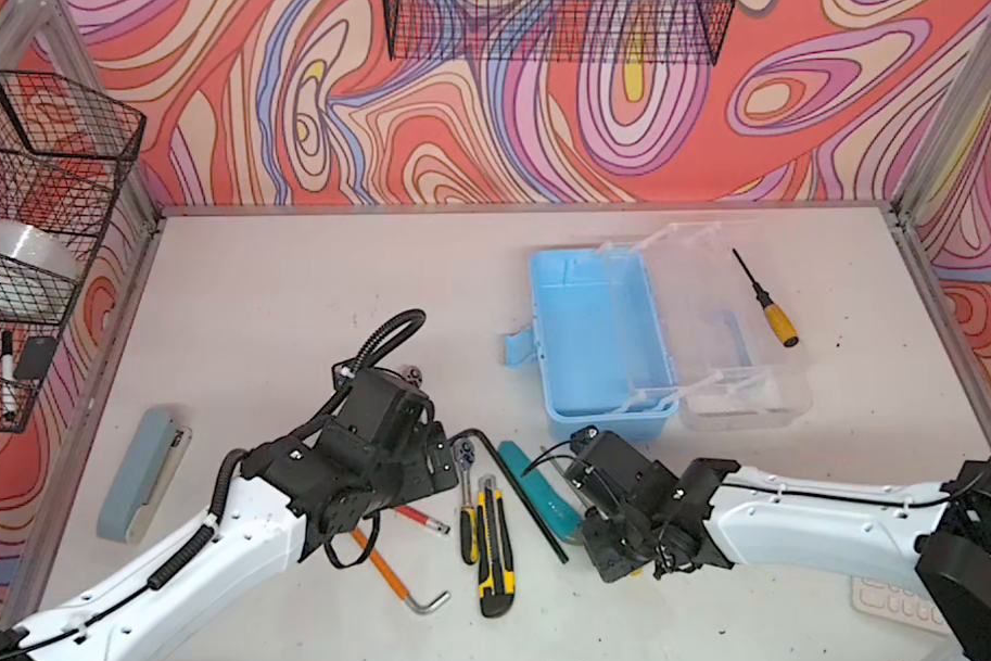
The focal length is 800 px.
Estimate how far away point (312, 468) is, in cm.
59.2
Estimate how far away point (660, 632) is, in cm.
84.0
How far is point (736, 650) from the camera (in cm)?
83.0
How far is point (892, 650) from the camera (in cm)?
83.9
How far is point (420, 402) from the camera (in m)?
0.672
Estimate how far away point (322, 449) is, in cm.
64.8
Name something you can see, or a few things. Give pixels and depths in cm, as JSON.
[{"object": "large yellow black utility knife", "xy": [496, 585], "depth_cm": 85.4}]
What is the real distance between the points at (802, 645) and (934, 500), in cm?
40.8
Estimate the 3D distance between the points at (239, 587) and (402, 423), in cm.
18.2
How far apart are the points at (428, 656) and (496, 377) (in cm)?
35.4
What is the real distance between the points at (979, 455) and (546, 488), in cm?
53.9
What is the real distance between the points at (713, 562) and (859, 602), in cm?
31.9
